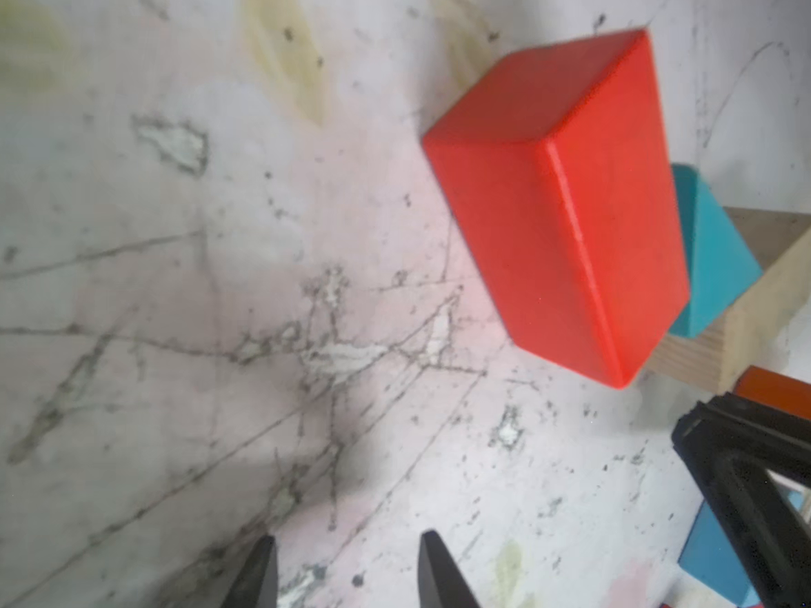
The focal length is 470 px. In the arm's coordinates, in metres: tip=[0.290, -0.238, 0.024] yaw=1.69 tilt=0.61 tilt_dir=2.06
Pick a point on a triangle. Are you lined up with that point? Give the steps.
Triangle: pixel (719, 258)
Spot straight below the gripper: (325, 531)
Offset right in the picture ≈ 0.088 m
Offset up in the picture ≈ 0.054 m
Picture right, in the arm's axes = (cos(yaw), sin(yaw)) = (cos(1.69), sin(1.69)) = (-0.119, 0.993)
Picture up, in the arm's axes = (-sin(yaw), cos(yaw)) = (-0.993, -0.119)
Move = offset right × picture right + offset up × picture up = 0.088 × (-0.119, 0.993) + 0.054 × (-0.993, -0.119) = (-0.064, 0.081) m
New position = tip + move = (0.290, -0.238) + (-0.064, 0.081) = (0.226, -0.157) m
Distance to move = √((-0.064)² + 0.081²) = 0.103 m
Lined up (within 0.02 m)? 0.103 ≥ 0.02, so no
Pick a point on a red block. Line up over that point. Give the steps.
Red block: pixel (545, 152)
Spot straight below the gripper: (325, 531)
Offset right in the picture ≈ 0.022 m
Offset up in the picture ≈ 0.075 m
Picture right, in the arm's axes = (cos(yaw), sin(yaw)) = (cos(1.69), sin(1.69)) = (-0.119, 0.993)
Picture up, in the arm's axes = (-sin(yaw), cos(yaw)) = (-0.993, -0.119)
Move = offset right × picture right + offset up × picture up = 0.022 × (-0.119, 0.993) + 0.075 × (-0.993, -0.119) = (-0.077, 0.013) m
New position = tip + move = (0.290, -0.238) + (-0.077, 0.013) = (0.213, -0.225) m
Distance to move = √((-0.077)² + 0.013²) = 0.078 m
Lined up already (within 0.02 m)? 0.078 ≥ 0.02, so no
